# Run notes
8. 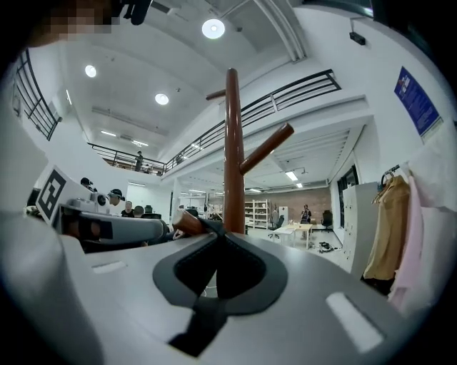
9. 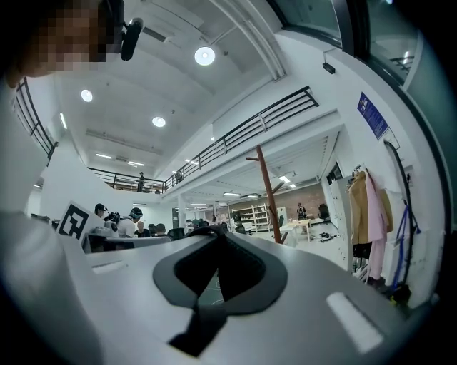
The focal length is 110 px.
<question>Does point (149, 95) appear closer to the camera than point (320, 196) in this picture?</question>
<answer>Yes</answer>
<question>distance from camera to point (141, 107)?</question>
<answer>11 ft</answer>
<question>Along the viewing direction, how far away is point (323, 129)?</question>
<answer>5 ft</answer>
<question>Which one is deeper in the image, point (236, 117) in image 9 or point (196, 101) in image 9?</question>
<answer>Point (196, 101) in image 9</answer>
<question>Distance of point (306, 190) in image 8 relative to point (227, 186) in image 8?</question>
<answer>23 ft</answer>
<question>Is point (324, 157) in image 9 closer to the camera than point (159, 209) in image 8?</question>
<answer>Yes</answer>
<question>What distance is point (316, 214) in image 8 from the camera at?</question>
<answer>16 ft</answer>
